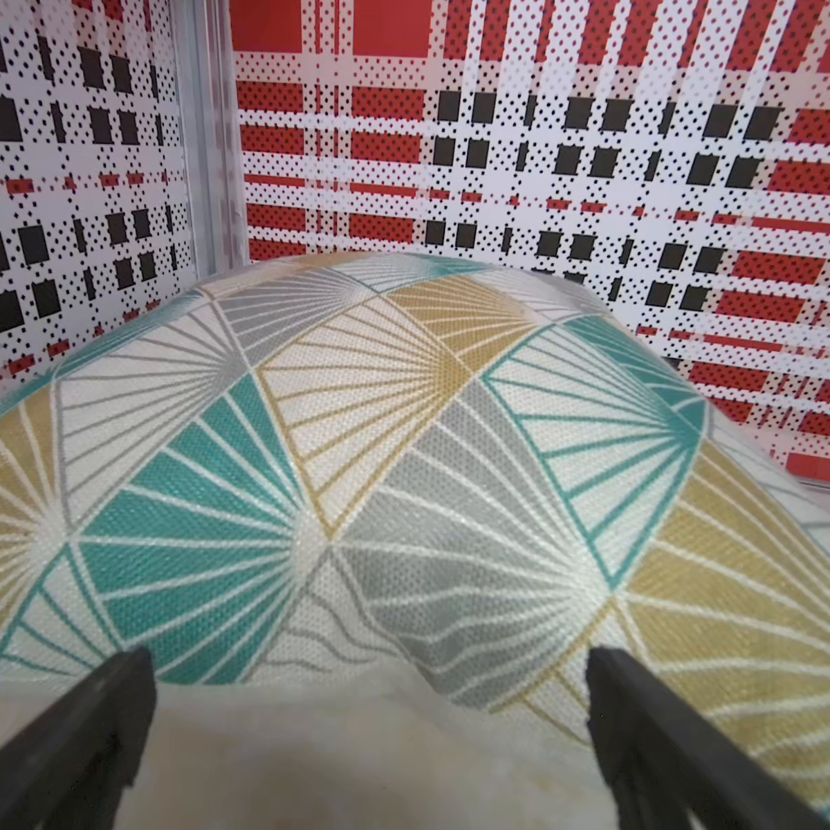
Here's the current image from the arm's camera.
> What move in the plane normal to the approach direction makes the tool tip face the patterned pillow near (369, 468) head-on, in cm? A rough figure will do. Digits only. Use signs: + is right and down.
0, -1
> Quick check: fingertips to the patterned pillow, along the approach axis, how far, in cm? A rough figure will do. Digits only.
6
